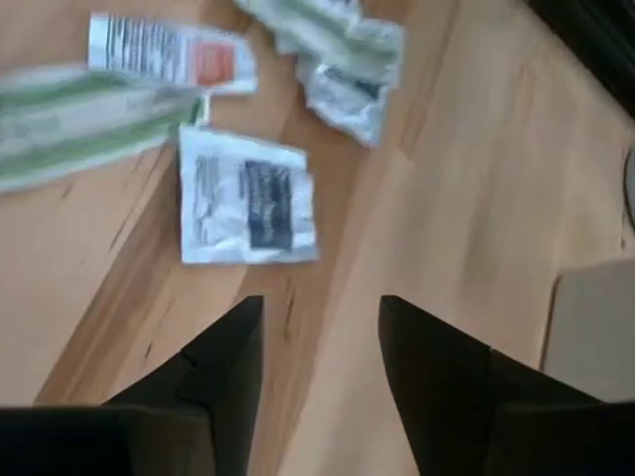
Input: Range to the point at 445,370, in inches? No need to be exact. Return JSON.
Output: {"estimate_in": 3}
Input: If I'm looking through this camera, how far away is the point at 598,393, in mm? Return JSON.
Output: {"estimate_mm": 215}
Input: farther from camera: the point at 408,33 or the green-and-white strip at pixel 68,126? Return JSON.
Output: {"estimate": "point at 408,33"}
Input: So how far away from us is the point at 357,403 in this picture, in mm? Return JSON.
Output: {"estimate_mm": 181}
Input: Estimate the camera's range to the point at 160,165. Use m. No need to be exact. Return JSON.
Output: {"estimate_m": 0.15}
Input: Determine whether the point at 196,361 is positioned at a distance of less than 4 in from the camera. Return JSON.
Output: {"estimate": true}
